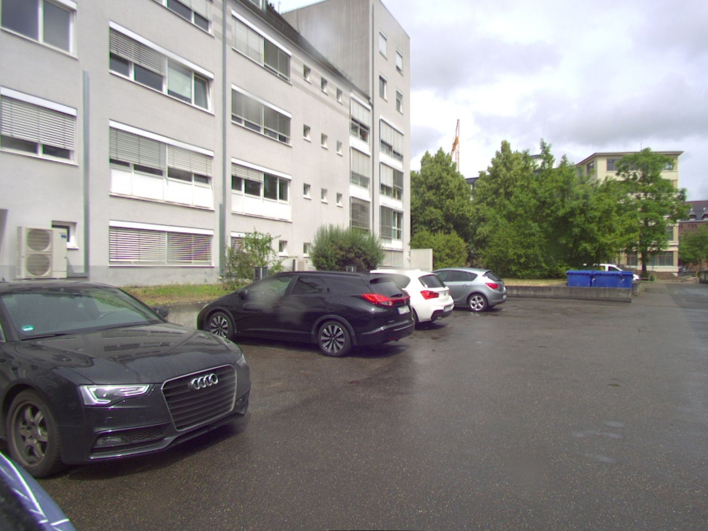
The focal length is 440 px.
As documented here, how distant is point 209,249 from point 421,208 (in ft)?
99.1

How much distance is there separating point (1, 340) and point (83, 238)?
11069 mm

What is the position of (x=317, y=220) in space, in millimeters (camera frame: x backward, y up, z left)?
(-24486, 2435, 2002)

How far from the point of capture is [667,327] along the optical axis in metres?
10.8

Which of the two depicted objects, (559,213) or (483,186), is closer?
(559,213)

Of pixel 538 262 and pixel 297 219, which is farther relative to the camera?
pixel 538 262

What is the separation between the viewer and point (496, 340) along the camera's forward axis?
9.10 metres

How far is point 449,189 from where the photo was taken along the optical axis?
1706 inches

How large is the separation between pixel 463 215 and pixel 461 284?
95.0 ft

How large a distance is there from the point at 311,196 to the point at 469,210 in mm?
23417

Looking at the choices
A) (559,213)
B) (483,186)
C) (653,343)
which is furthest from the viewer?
(483,186)

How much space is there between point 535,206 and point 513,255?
10.4ft

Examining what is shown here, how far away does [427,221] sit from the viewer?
144ft

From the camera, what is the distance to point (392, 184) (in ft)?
110

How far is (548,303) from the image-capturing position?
17.9 metres

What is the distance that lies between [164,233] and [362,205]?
15196mm

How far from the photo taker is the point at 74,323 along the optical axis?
17.4ft

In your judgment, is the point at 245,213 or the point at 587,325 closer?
the point at 587,325

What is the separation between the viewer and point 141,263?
15231 millimetres

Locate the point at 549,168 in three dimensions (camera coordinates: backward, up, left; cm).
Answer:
(-3188, 694, -1443)

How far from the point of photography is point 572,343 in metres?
8.53

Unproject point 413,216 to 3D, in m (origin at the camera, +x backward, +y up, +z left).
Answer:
(-44.07, 4.79, -6.06)

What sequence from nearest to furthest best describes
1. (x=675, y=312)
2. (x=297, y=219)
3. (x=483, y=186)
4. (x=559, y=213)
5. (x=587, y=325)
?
(x=587, y=325) < (x=675, y=312) < (x=297, y=219) < (x=559, y=213) < (x=483, y=186)
